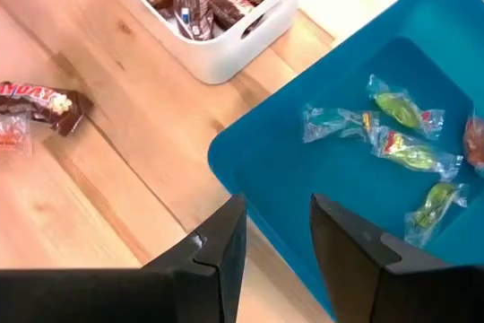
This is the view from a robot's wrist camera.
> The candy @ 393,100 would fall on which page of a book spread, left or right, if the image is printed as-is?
Right.
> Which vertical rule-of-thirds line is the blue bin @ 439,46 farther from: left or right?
Left.
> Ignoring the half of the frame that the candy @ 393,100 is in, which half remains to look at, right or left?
Left.
